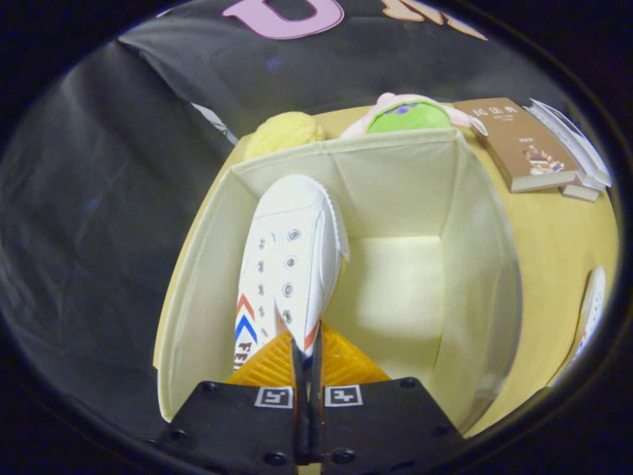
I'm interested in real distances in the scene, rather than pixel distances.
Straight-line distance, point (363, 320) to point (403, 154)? Approximately 8.0 inches.
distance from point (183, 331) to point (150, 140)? Best guess: 26.2 inches.
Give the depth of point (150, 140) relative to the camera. Close to 17.5 inches.
